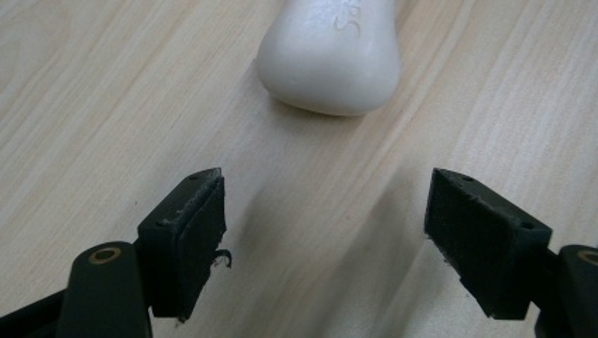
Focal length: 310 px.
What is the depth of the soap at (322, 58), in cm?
10.8
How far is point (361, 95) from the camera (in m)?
0.103
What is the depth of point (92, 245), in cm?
12.1
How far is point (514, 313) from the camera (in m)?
0.069
